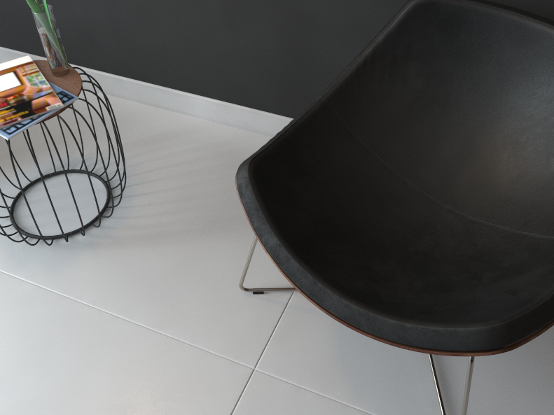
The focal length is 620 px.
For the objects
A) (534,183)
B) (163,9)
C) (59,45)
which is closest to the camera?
(534,183)

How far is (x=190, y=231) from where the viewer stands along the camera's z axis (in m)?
1.90

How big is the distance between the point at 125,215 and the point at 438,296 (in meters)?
1.05

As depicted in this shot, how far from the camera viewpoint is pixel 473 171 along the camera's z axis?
1.54 metres

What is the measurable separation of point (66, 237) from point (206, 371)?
64cm

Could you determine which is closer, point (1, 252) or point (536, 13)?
point (536, 13)

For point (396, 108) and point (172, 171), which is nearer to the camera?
point (396, 108)

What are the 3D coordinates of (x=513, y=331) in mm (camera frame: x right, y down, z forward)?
(415, 217, 1101)

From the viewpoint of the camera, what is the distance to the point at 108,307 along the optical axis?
5.62 ft

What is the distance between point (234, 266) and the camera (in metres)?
1.80

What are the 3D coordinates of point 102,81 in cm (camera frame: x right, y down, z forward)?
(-68, -49, 238)

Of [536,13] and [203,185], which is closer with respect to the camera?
[536,13]

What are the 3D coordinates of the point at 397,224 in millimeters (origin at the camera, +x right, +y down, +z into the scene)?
(296, 42, 1520)

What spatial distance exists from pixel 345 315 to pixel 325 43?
946mm

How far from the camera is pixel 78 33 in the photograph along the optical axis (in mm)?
2272

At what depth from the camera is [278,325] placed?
1659 millimetres

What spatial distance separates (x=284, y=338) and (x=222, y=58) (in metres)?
0.97

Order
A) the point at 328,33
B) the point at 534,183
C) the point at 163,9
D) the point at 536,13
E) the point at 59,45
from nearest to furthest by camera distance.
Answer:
the point at 534,183, the point at 536,13, the point at 59,45, the point at 328,33, the point at 163,9

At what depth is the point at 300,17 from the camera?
1.83 m

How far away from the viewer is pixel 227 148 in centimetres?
217

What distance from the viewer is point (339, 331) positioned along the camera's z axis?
1.64 meters

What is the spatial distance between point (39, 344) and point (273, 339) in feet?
1.98

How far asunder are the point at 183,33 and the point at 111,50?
36 centimetres
